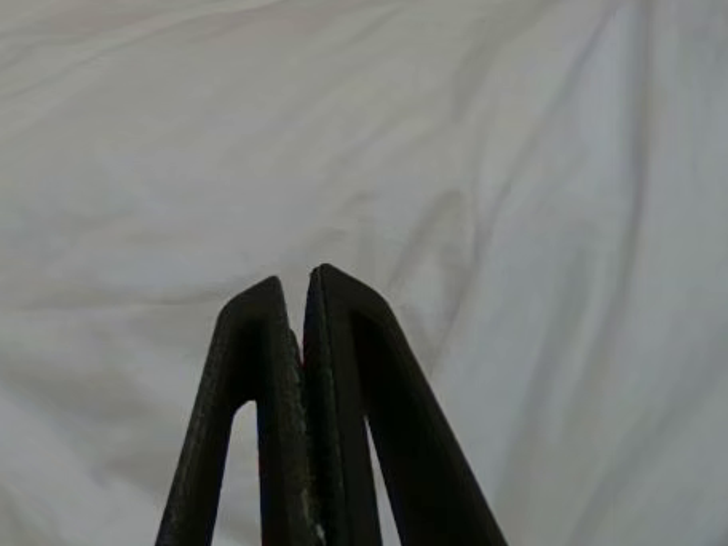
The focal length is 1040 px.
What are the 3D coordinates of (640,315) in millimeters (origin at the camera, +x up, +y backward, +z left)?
(-18, -433, -109)

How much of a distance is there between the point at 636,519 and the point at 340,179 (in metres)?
0.19

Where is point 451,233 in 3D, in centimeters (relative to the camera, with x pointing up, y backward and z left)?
(1.6, -46.2, -3.7)

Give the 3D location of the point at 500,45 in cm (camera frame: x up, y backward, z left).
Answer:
(11.7, -56.2, -6.9)

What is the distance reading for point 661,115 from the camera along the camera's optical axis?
48.4 centimetres

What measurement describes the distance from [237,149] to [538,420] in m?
0.18

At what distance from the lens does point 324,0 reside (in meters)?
0.65

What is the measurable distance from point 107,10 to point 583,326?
1.218ft

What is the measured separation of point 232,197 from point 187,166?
2.9 centimetres

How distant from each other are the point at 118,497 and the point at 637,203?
253 mm

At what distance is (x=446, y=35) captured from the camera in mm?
578

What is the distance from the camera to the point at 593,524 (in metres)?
0.41

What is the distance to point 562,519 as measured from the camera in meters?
0.41

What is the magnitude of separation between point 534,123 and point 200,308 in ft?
0.59

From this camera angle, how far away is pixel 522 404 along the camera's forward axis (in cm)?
43.5

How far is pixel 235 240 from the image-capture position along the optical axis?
0.46 meters

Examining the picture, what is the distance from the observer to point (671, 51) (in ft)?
1.68

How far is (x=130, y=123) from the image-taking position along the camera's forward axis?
0.50 metres
